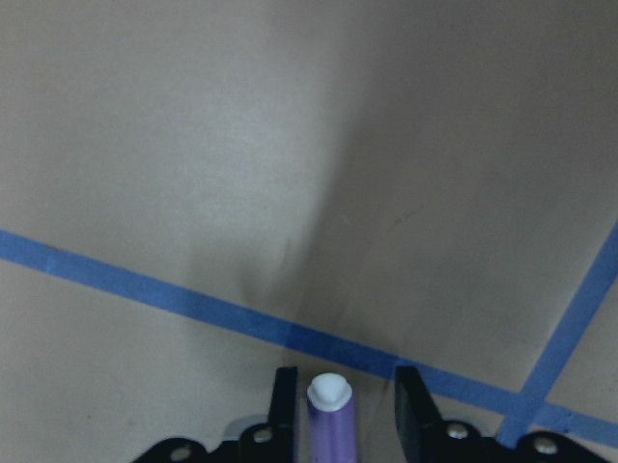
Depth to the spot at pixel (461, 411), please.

roughly 163 millimeters

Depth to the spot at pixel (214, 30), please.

roughly 124 millimeters

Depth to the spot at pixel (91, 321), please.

roughly 151 millimeters

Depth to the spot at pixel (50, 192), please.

roughly 138 millimeters

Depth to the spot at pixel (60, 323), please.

roughly 151 millimeters

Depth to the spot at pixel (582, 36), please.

roughly 124 millimeters

